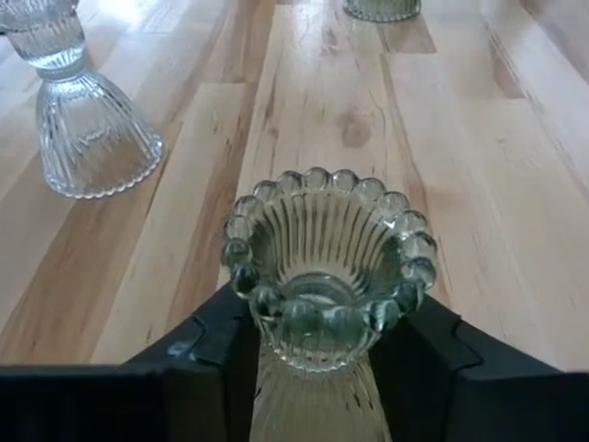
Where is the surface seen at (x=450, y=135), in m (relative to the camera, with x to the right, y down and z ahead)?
(0.094, -0.052, 0.245)

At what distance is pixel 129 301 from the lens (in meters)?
0.172

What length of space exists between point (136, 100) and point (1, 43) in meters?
0.191

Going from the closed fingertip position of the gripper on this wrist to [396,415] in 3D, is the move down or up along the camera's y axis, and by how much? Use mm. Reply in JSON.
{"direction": "down", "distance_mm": 19}

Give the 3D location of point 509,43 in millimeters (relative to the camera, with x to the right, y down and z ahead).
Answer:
(170, -140, 322)

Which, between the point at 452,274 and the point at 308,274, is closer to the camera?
the point at 308,274

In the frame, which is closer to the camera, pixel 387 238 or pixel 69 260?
pixel 387 238

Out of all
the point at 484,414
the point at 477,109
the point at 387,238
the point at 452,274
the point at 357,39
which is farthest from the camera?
the point at 357,39

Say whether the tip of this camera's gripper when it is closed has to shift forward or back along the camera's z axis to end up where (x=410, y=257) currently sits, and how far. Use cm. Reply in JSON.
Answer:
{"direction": "back", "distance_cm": 3.2}

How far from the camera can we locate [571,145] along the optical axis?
0.771 feet

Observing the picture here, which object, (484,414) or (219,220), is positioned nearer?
(484,414)

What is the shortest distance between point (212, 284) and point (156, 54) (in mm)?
240

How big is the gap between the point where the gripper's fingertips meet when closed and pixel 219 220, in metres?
0.105

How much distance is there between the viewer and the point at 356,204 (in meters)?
0.088

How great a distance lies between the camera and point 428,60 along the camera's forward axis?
12.11 inches

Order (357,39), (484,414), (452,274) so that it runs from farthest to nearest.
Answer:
(357,39), (452,274), (484,414)

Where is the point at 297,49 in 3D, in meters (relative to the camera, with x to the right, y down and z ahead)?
(0.002, -0.140, 0.326)

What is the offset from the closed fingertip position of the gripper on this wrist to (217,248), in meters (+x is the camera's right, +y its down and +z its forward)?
(-0.042, -0.007, 0.081)

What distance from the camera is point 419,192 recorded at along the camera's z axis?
213mm

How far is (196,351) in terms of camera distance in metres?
0.062

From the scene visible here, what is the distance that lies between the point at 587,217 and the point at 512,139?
0.064 m

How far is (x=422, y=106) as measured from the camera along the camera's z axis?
267 mm

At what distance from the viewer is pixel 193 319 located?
2.88 inches

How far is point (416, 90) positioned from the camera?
0.280 meters

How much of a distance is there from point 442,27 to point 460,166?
0.600 ft

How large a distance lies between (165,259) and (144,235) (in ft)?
0.068

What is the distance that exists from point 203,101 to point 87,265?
0.145 meters
